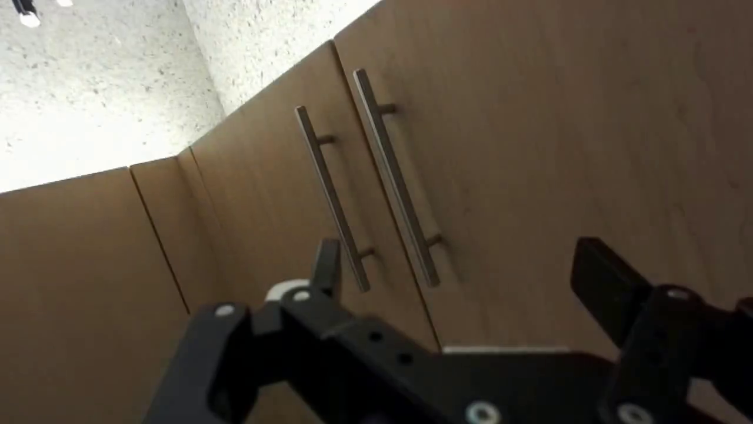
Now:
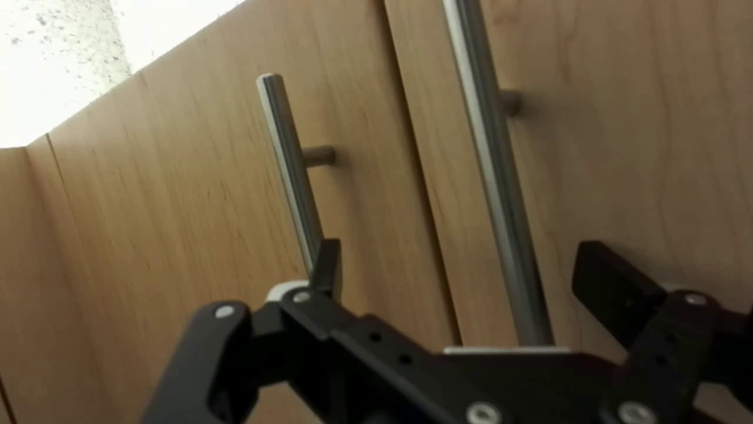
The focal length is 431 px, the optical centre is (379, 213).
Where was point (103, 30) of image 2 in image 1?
[196, 71]
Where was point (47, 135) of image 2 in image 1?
[190, 147]
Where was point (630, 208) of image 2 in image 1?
[436, 144]
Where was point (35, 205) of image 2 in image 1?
[186, 190]
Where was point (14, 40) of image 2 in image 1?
[144, 89]
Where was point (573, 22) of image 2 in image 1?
[405, 75]
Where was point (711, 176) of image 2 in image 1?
[455, 128]
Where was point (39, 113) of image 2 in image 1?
[165, 136]
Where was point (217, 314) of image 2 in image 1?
on the gripper
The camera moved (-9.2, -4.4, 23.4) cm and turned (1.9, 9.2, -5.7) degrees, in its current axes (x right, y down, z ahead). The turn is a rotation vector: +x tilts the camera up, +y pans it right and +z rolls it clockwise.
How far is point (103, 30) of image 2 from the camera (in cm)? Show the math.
In image 1: (196, 71)
Lens distortion: small
With the camera's turn undone = (196, 71) rotated by (-1.9, -9.2, 5.7) degrees = (127, 53)
Disparity in x = 127 - 103 = 24 px
Pixels from centre = 127 - 379 = -252 px
Depth = (focal length * move right - pixels from centre * move ahead) / disparity = (431 * (-9.2) - (-252) * 23.4) / 24 = (-3965.2 - (-5896.8)) / 24 = 1931.6 / 24 = 80.5 cm
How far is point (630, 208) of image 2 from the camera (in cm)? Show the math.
In image 1: (436, 144)
Lens distortion: small
With the camera's turn undone = (436, 144) rotated by (-1.9, -9.2, 5.7) degrees = (372, 162)
Disparity in x = 372 - 630 = -258 px
Pixels from centre = 372 - 379 = -7 px
Depth = (focal length * move right - pixels from centre * move ahead) / disparity = (431 * (-9.2) - (-7) * 23.4) / (-258) = (-3965.2 - (-163.8)) / (-258) = -3801.4 / (-258) = 14.7 cm
